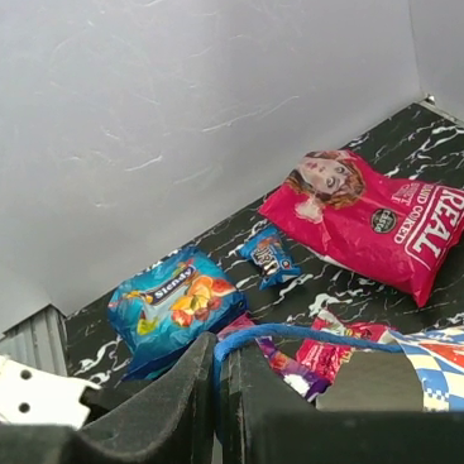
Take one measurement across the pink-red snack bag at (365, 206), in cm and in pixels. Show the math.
True size ≈ 21.7 cm
Edge pixels: (292, 170), (448, 248)
Apparent size = √((448 - 292)² + (248 - 170)²) = 174 px
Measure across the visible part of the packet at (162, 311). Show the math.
True size ≈ 16.2 cm
Edge pixels: (124, 341), (220, 269)
Apparent size = √((220 - 124)² + (341 - 269)²) = 120 px
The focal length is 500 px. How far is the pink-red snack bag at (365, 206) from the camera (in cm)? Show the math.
Depth = focal length × true size / apparent size = 500 × 21.7 / 174 = 62.4 cm
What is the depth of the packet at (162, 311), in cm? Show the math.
Depth = focal length × true size / apparent size = 500 × 16.2 / 120 = 67.5 cm
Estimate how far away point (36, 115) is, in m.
0.649
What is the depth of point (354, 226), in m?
0.618
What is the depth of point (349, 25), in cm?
74.0
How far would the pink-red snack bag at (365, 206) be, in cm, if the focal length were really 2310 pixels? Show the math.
Depth = focal length × true size / apparent size = 2310 × 21.7 / 174 = 288.1 cm
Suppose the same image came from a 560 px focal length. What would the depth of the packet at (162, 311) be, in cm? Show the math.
Depth = focal length × true size / apparent size = 560 × 16.2 / 120 = 75.6 cm
